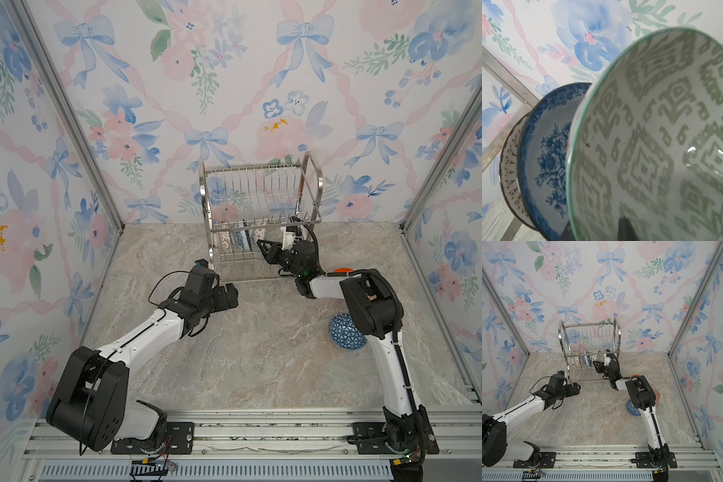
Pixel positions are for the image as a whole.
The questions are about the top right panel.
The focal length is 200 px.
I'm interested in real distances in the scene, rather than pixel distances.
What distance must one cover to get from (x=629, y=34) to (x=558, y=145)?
192 millimetres

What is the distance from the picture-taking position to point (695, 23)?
0.744ft

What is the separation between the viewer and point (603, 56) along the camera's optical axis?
1.121ft

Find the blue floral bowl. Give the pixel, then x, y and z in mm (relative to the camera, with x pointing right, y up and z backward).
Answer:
[544, 159], at (-46, -29, -158)

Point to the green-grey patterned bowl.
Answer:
[661, 147]

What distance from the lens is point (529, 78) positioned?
1.865 ft

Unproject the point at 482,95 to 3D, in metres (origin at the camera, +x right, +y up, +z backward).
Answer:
(-0.357, 0.069, -0.586)

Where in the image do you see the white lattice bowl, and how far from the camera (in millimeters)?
[510, 173], 168 millimeters

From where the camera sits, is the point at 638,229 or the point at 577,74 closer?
the point at 638,229

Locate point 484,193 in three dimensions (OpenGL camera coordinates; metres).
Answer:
(-0.342, -0.197, -0.576)

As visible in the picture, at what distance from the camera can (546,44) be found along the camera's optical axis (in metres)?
0.40

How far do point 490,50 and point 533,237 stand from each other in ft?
1.58

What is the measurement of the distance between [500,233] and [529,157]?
0.36m

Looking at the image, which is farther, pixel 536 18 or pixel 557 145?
pixel 536 18

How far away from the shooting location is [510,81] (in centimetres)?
23.2

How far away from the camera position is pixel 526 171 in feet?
0.47

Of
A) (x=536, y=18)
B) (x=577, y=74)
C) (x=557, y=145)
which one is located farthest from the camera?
(x=577, y=74)

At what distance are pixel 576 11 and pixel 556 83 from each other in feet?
0.75

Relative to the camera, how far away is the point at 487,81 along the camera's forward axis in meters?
0.59

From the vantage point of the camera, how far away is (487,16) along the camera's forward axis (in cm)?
44.3
